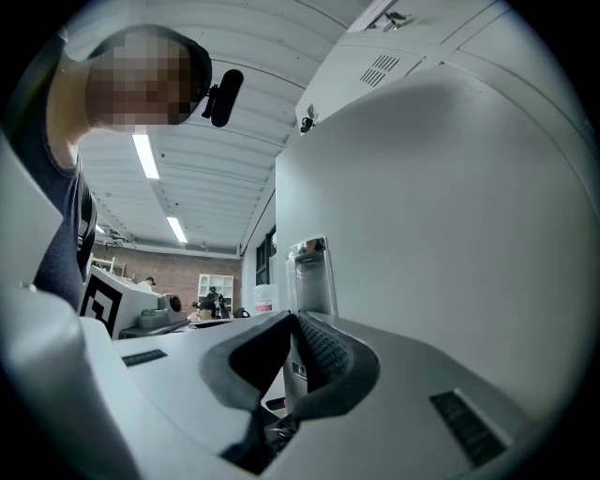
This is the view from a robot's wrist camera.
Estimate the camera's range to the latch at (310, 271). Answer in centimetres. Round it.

~11 centimetres

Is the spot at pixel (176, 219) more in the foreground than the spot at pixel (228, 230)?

yes

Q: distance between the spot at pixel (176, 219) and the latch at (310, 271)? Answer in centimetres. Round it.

~301 centimetres

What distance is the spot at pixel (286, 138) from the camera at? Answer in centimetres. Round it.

~148 centimetres

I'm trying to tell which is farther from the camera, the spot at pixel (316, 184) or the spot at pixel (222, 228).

the spot at pixel (222, 228)

